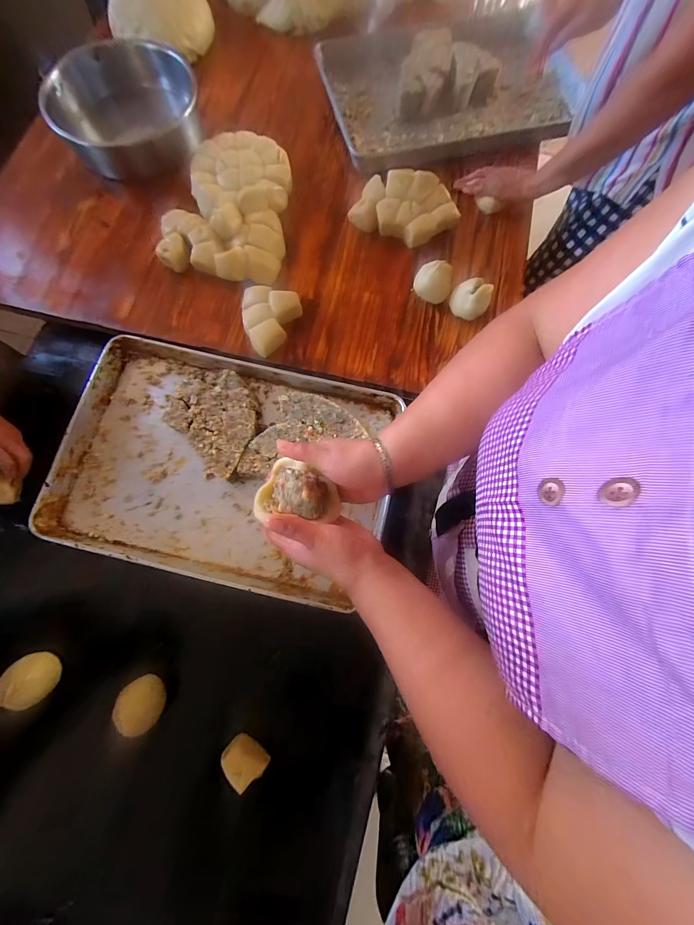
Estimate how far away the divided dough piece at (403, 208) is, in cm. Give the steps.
Endpoints: (347, 214), (460, 214)
Actual size ~ 24.3 cm
Size in the image = 460 - 347 = 113 px
Focal length ~ 320 px
Distance = focal length * actual size / size in the image = 320 * 24.3 / 113 = 68.8 cm
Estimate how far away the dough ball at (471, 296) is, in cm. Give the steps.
Endpoints: (449, 299), (491, 299)
Actual size ~ 8.5 cm
Size in the image = 491 - 449 = 42 px
Distance = focal length * actual size / size in the image = 320 * 8.5 / 42 = 64.8 cm
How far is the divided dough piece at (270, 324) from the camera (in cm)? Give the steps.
Endpoints: (266, 286), (266, 358)
Actual size ~ 14.2 cm
Size in the image = 358 - 286 = 72 px
Distance = focal length * actual size / size in the image = 320 * 14.2 / 72 = 63.1 cm
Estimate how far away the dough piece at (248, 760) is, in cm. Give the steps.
Endpoints: (225, 778), (261, 745)
Actual size ~ 7.6 cm
Size in the image = sqrt((261 - 225)**2 + (778 - 745)**2) = 49 px
Distance = focal length * actual size / size in the image = 320 * 7.6 / 49 = 49.6 cm
